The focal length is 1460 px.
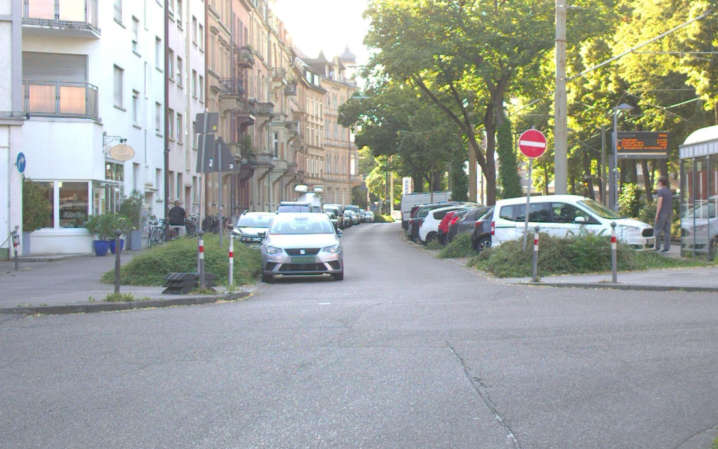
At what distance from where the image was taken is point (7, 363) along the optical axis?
45.2 feet

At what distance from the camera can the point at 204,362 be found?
13.3m

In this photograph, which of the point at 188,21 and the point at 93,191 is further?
the point at 188,21

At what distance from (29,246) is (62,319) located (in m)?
24.0

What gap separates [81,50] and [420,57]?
37.1ft

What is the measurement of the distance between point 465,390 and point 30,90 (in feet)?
108

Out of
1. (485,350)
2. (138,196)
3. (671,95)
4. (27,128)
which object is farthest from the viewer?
(671,95)

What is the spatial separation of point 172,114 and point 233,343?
48.3 m

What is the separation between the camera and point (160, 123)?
59.5 metres

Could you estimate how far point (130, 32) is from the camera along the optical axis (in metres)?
51.0

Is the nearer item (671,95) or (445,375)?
(445,375)

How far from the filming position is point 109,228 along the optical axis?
45.6 m

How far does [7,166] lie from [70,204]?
3.94 m

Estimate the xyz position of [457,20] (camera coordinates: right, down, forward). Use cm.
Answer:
(345, -711, 5114)

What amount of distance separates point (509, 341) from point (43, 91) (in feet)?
112

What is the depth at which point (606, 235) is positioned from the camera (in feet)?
93.9

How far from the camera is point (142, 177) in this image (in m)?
53.0

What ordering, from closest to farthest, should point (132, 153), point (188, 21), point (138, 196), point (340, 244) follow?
1. point (340, 244)
2. point (132, 153)
3. point (138, 196)
4. point (188, 21)

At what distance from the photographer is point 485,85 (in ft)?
205

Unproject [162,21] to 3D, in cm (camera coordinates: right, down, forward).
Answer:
(-803, -822, 5956)

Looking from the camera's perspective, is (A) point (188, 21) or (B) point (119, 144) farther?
(A) point (188, 21)

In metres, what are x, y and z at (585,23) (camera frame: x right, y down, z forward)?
(7.82, -6.90, 50.31)

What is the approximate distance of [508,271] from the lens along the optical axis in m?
29.3
